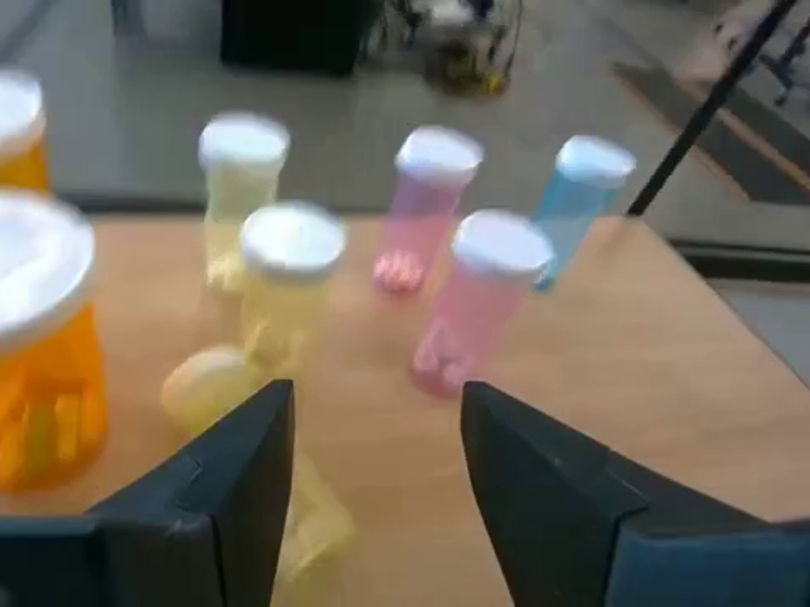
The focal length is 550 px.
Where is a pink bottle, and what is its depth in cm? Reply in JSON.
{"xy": [503, 253], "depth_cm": 16.2}
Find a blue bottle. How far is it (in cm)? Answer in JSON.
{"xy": [593, 162], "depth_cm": 21.8}
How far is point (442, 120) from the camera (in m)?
2.343
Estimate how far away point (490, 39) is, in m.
3.015
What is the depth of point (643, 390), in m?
0.222
